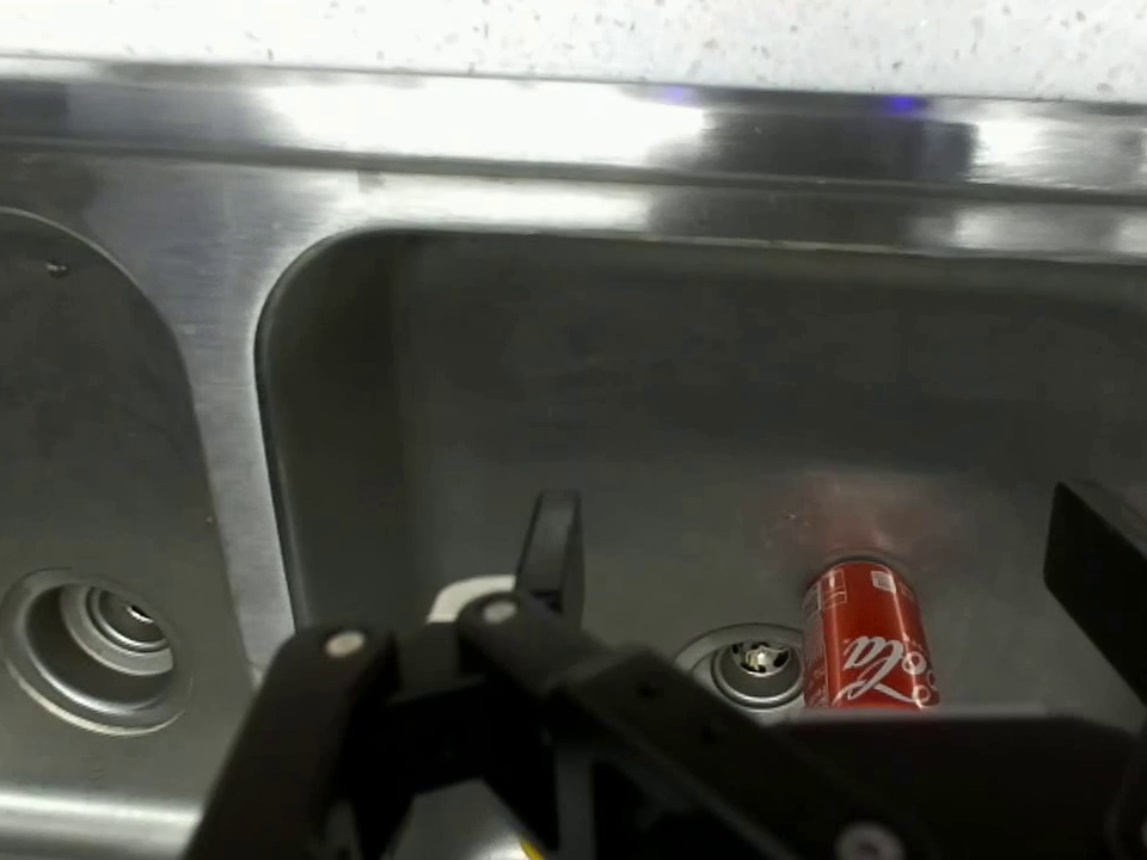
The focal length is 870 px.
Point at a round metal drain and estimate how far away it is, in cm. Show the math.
Location: (94, 661)
Opposite edges: (2, 613), (184, 697)
Size in pixels = √((184 − 2)² + (697 − 613)²) = 200 px
Actual size ≈ 11.0 cm
Distance = focal length × actual size / size in pixels = 870 × 11.0 / 200 = 47.9 cm
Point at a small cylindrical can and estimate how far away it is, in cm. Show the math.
Location: (869, 670)
Opposite edges: (805, 634), (923, 633)
Size in pixels = √((923 − 805)² + (634 − 633)²) = 118 px
Actual size ≈ 5.1 cm
Distance = focal length × actual size / size in pixels = 870 × 5.1 / 118 = 37.6 cm
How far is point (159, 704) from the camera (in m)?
0.517
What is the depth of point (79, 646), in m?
0.522
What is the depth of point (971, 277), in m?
0.354
